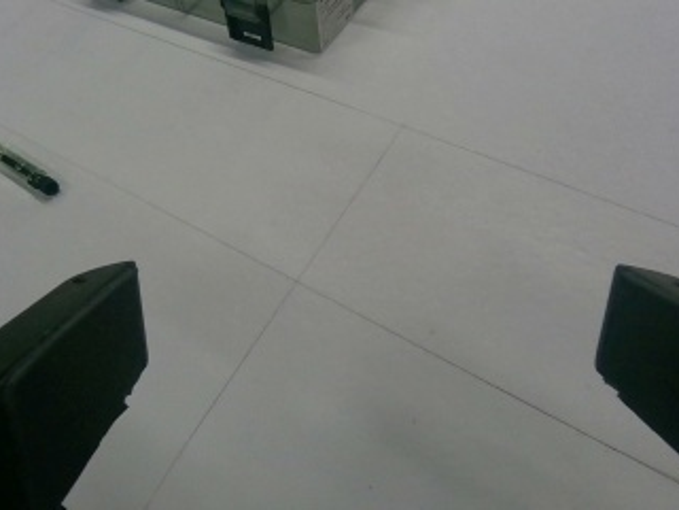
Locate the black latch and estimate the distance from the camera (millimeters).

x=251, y=24, 237 mm

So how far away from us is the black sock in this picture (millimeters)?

no black sock in this image

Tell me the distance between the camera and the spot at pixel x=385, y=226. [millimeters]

around 196 mm

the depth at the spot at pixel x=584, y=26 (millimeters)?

around 244 mm

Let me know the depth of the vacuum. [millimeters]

not found

